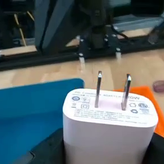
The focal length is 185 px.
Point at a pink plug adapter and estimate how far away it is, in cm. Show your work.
Pixel: (109, 134)
Opposite edges: (63, 126), (153, 130)
Span in pixels = √((153 − 63)² + (130 − 126)²) = 90 px
Physical span ≈ 4.0 cm
Depth = focal length × physical span / span in pixels = 185 × 4.0 / 90 = 8.2 cm
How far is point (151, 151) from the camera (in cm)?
8.6
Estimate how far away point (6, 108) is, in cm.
38.4
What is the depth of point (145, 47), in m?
0.526
